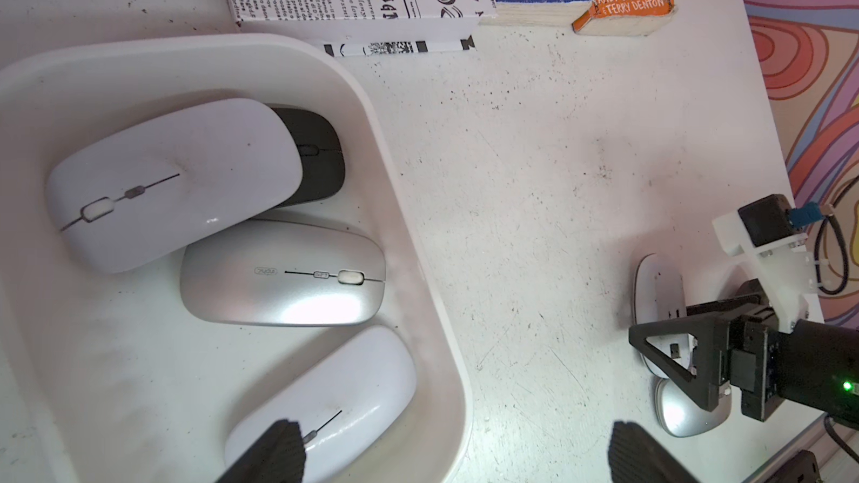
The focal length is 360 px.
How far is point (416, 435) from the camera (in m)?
0.242
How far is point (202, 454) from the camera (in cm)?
20.0
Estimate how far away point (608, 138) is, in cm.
38.2
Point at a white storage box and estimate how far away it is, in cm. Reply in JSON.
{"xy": [140, 382], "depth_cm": 19.2}
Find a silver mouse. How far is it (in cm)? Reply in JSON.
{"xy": [270, 272], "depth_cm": 20.7}
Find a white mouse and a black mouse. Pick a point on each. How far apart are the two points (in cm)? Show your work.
White mouse: pixel (183, 174), depth ~ 18.1 cm
Black mouse: pixel (310, 127), depth ~ 23.1 cm
Gap in the image plane ~ 5.5 cm
Depth gap = 23.1 - 18.1 = 5.0 cm
Straight-line distance = sqrt(gap in the image plane**2 + depth gap**2) = sqrt(5.5**2 + 5.0**2) = 7.4 cm
